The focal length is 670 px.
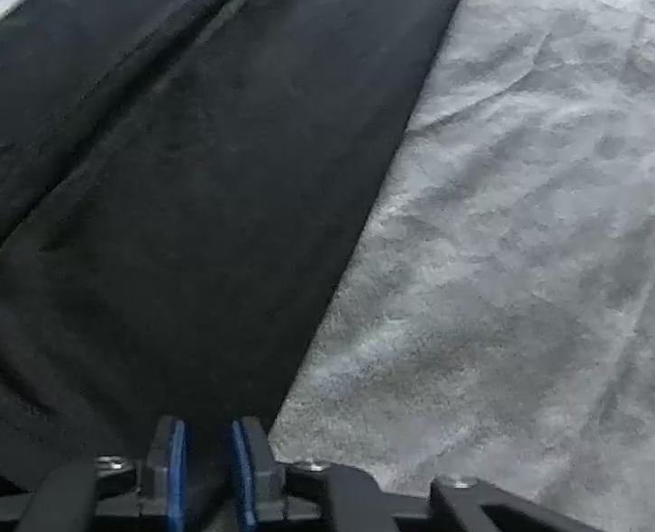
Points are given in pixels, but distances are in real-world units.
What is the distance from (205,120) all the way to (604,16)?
0.674 feet

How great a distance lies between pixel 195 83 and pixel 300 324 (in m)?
0.118

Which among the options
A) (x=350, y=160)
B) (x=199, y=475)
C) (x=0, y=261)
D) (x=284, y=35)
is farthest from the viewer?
(x=284, y=35)

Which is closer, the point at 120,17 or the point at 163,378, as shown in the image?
the point at 163,378

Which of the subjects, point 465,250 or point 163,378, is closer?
point 163,378

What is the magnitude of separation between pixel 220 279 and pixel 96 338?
0.039 metres

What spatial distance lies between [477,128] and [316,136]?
0.196 feet

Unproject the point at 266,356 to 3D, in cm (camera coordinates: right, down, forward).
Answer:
(-1.6, 2.4, 17.6)

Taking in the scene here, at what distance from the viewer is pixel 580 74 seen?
0.865 ft

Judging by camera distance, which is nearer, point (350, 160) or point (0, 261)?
point (0, 261)

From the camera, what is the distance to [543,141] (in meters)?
0.235

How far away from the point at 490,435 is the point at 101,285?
0.384 feet

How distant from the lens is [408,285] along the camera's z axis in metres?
0.194

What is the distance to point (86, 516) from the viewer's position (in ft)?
0.253

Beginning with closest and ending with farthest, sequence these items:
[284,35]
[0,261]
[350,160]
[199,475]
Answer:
1. [199,475]
2. [0,261]
3. [350,160]
4. [284,35]

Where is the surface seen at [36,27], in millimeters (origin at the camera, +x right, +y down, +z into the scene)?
(-136, -117, 286)

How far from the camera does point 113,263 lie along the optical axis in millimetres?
194

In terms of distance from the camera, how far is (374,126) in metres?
0.236

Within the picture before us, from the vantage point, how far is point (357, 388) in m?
0.172

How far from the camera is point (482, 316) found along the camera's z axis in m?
0.187

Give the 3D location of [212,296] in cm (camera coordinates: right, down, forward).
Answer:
(-3.3, 0.9, 18.8)

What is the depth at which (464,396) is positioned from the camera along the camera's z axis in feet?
0.560
